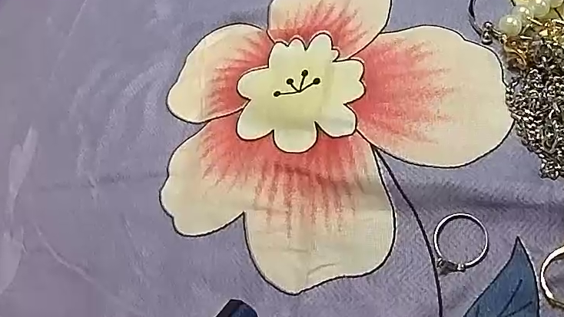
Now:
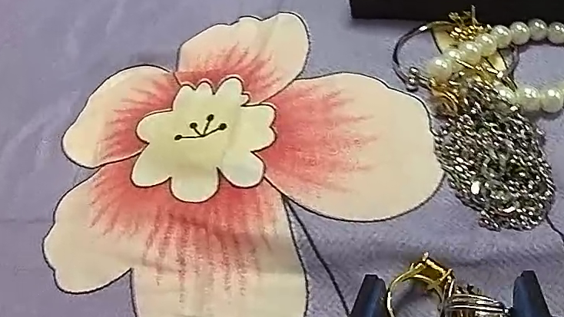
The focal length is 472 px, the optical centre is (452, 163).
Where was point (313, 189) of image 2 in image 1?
[399, 138]
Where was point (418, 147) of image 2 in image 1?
[491, 98]
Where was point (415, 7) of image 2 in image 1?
out of view
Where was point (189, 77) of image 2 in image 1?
[281, 35]
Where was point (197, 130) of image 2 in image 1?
[294, 85]
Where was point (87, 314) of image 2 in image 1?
[206, 254]
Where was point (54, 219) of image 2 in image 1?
[168, 173]
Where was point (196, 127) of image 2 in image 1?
[292, 82]
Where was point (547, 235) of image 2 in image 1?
out of view
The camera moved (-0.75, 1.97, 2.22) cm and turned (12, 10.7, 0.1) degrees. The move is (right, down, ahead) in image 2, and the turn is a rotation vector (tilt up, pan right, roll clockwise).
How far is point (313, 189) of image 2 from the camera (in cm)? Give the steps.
Match in image 1: (399, 138)
Lens distortion: small
With the camera's turn undone = (399, 138) rotated by (-12, -10.7, -0.1) degrees = (305, 239)
Disparity in y = 239 − 189 = 50 px
Pixels from centre = 239 − 163 = 76 px
Depth = (focal length × move down − pixels from centre × move ahead) / disparity = (472 × 1.97 − 76 × 2.22) / 50 = (929.84 − 168.72) / 50 = 761.12 / 50 = 15.2 cm
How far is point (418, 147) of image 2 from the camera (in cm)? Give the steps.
Match in image 1: (491, 98)
Lens distortion: small
With the camera's turn undone = (491, 98) rotated by (-12, -10.7, -0.1) degrees = (402, 198)
Disparity in y = 198 − 147 = 51 px
Pixels from centre = 198 − 163 = 35 px
Depth = (focal length × move down − pixels from centre × move ahead) / disparity = (472 × 1.97 − 35 × 2.22) / 51 = (929.84 − 77.7) / 51 = 852.14 / 51 = 16.7 cm
